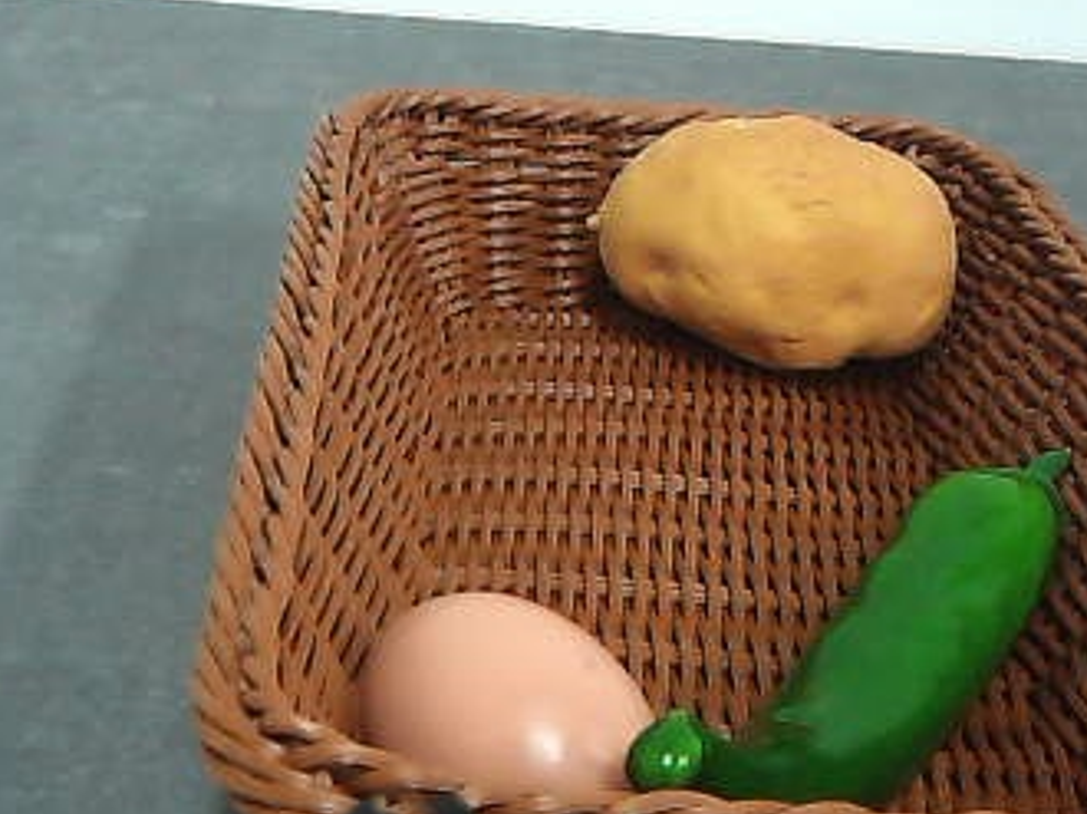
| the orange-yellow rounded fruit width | 62 millimetres |
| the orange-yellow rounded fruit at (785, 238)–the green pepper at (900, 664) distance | 141 millimetres |
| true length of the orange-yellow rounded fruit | 91 millimetres |
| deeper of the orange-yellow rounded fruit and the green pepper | the orange-yellow rounded fruit |
